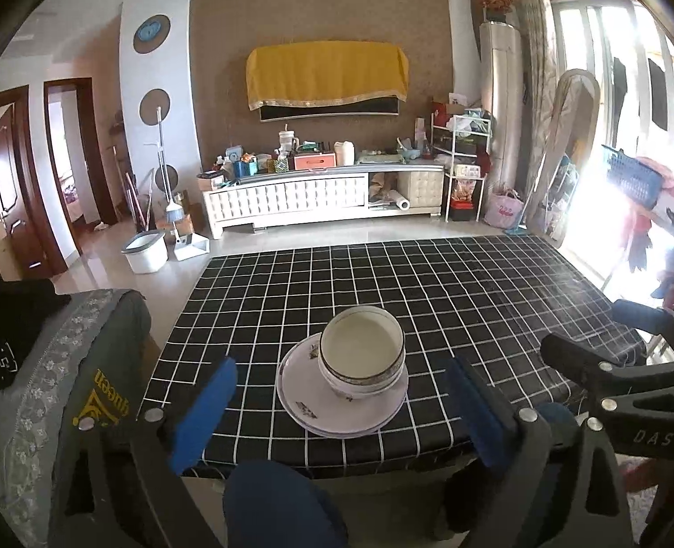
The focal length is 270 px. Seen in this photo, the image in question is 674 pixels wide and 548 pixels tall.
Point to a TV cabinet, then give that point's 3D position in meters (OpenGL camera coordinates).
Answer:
[313,195], at (-0.163, 0.542, -1.823)

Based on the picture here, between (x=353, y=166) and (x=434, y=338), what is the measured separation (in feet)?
5.042

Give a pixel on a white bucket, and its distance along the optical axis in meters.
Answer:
(145, 251), 1.440 meters

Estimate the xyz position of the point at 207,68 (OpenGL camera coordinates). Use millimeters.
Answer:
(-999, 1588, -1471)

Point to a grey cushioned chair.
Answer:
(69, 373)

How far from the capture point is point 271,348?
1.542ft

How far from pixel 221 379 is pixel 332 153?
182.1 cm

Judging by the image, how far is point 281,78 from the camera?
1.555m

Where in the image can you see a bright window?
[636,114]

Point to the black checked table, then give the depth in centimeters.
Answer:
(468,293), 57.4 centimeters

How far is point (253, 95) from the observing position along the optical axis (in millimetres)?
1590

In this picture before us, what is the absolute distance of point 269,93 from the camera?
1.603m

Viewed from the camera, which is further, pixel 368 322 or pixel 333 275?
pixel 333 275

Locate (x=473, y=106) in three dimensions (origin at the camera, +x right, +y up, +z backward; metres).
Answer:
(1.125, 1.396, -1.734)

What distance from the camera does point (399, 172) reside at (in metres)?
2.031

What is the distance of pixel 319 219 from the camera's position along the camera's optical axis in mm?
1941

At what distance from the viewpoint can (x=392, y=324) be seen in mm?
329

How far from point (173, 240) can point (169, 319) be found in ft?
2.691

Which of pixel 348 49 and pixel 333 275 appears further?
pixel 348 49

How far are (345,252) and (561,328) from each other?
1.956ft

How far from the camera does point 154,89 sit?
4.686 ft

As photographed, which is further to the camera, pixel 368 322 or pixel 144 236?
pixel 144 236
